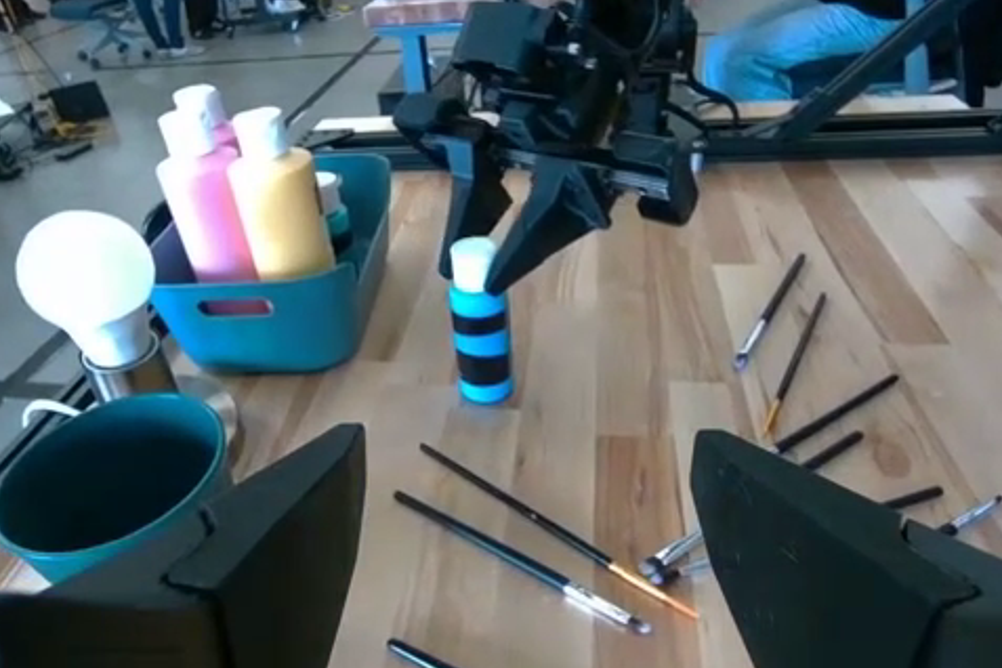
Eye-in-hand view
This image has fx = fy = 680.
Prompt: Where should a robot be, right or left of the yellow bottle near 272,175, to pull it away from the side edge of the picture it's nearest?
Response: right

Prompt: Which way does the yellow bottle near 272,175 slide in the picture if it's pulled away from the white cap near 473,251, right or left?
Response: left

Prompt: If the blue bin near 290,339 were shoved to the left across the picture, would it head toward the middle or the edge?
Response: the edge

